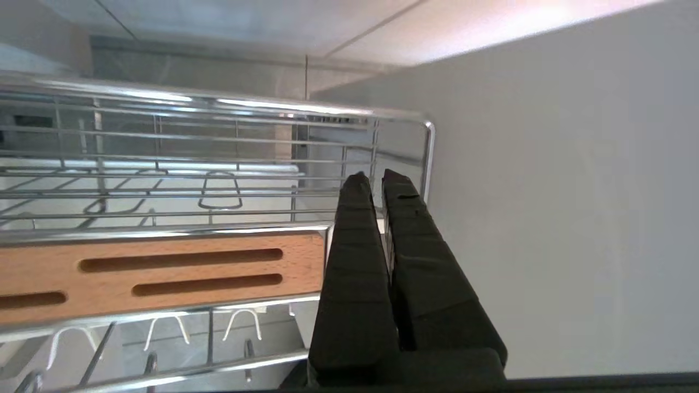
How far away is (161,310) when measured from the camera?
0.722 ft

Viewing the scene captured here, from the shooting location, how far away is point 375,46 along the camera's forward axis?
1.672ft

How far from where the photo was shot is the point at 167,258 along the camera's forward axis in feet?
0.733

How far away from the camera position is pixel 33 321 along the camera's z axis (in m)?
0.200
